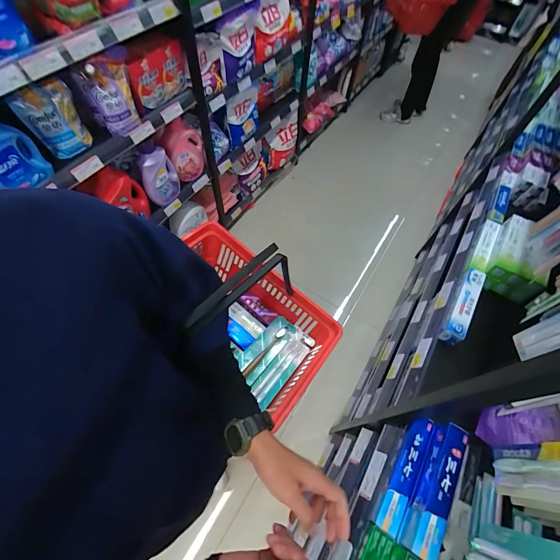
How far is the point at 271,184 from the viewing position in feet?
6.99

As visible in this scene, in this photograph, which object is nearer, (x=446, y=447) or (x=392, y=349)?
(x=446, y=447)

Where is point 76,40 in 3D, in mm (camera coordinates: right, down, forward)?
(-516, -605, 735)

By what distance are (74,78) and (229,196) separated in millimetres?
1045

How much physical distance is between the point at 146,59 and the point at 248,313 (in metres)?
0.86

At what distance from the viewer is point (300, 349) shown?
0.70 m

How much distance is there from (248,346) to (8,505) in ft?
1.50

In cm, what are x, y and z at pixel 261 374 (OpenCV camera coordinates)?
(-4.1, 21.1, 65.4)

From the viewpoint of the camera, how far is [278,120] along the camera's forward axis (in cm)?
165.0

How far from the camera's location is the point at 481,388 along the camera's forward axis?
41.1 centimetres

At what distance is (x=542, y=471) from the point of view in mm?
364

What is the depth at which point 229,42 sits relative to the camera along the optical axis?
1157mm

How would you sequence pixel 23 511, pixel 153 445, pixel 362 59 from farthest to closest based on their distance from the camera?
pixel 362 59 → pixel 153 445 → pixel 23 511

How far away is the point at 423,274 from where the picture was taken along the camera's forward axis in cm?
142.5

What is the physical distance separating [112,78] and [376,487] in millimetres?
1266

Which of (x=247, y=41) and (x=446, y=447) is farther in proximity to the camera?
(x=247, y=41)

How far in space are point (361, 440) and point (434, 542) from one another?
0.35 meters

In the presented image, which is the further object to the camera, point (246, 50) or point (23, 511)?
point (246, 50)

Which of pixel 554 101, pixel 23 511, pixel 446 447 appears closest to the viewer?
pixel 23 511

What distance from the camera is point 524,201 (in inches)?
40.06

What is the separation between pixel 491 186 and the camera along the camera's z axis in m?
1.10

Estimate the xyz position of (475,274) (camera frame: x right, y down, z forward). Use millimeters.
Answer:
(549, -16, 828)

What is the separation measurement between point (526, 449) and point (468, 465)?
0.33 metres
